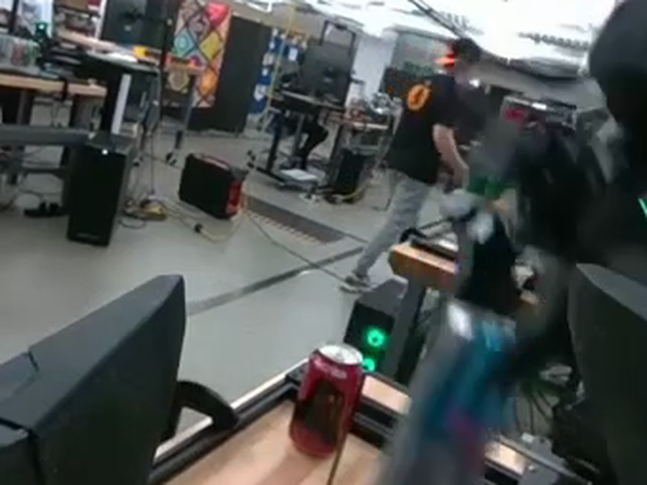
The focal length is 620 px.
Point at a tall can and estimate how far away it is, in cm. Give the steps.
Pixel: (430, 476)
Endpoints: (410, 414), (486, 444)
Size in pixels = √((486 - 410)² + (444 - 414)²) = 82 px
Physical size ≈ 4.3 cm
Depth = focal length · physical size / size in pixels = 620 · 4.3 / 82 = 32.5 cm
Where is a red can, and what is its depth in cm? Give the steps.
Pixel: (329, 394)
Endpoints: (311, 455), (343, 345)
Size in pixels = √((343 - 311)² + (455 - 345)²) = 115 px
Physical size ≈ 13.2 cm
Depth = focal length · physical size / size in pixels = 620 · 13.2 / 115 = 71.2 cm
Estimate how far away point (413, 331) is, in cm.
204.2
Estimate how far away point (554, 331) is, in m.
0.316
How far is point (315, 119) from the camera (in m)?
5.935
